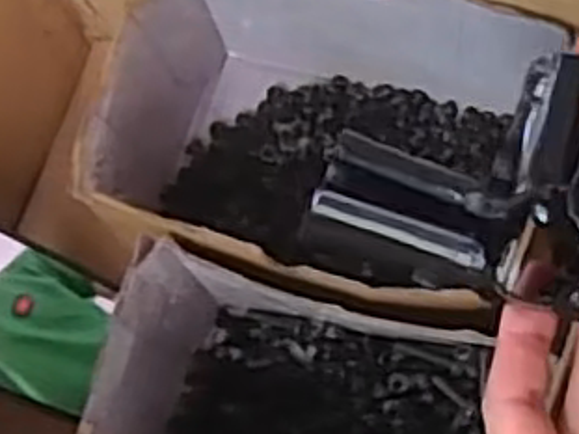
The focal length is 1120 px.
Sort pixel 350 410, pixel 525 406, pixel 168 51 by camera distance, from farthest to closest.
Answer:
pixel 168 51
pixel 350 410
pixel 525 406

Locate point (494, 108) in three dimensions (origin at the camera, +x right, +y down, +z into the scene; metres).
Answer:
(0.111, -0.059, 0.607)

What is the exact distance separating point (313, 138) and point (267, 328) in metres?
0.109

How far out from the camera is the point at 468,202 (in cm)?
31.6

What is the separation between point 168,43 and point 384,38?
0.110m

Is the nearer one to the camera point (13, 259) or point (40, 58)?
point (13, 259)

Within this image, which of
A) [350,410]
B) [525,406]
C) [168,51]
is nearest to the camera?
[525,406]

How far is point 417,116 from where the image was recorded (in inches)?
24.13

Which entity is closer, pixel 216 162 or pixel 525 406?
pixel 525 406

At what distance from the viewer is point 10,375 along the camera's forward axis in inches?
21.47

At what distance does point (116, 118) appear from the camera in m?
0.556

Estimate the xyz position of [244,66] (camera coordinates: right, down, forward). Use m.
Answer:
(-0.024, -0.085, 0.650)

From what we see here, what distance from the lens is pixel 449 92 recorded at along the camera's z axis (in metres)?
0.608

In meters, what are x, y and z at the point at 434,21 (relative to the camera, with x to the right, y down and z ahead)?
(0.072, -0.097, 0.555)

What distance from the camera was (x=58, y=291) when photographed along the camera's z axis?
569 mm

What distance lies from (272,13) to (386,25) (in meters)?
0.064

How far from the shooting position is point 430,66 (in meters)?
0.594

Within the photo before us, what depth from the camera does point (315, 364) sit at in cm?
56.4

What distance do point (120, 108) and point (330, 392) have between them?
0.553 ft

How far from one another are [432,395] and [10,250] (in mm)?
209

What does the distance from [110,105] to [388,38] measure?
0.143 m

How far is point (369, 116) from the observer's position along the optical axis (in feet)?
2.012

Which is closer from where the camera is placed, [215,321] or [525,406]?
[525,406]
